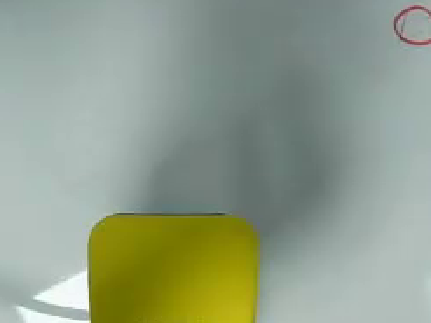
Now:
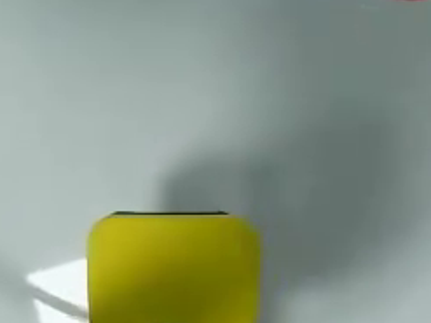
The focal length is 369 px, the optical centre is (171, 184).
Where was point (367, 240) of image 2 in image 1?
[412, 269]
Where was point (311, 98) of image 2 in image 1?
[362, 163]
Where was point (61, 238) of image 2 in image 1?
hidden
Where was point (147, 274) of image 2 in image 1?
moved
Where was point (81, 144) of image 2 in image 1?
hidden
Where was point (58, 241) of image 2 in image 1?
out of view
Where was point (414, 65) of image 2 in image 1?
out of view
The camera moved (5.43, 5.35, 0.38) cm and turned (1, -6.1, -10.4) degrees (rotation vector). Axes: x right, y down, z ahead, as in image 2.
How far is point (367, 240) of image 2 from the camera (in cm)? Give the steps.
Match in image 1: (412, 269)
Lens distortion: too large to triangulate
Depth by eye ≈ 16.0 cm
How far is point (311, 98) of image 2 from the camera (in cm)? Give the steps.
Match in image 1: (362, 163)
Lens distortion: too large to triangulate
Depth by eye ≈ 16.4 cm
